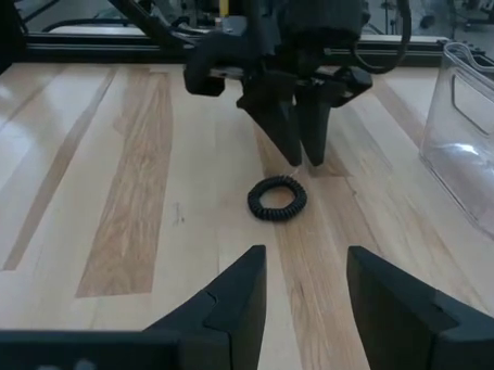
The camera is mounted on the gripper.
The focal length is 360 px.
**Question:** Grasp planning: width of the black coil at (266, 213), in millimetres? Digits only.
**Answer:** 48

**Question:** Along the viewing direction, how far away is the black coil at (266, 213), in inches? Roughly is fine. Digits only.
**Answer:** 11

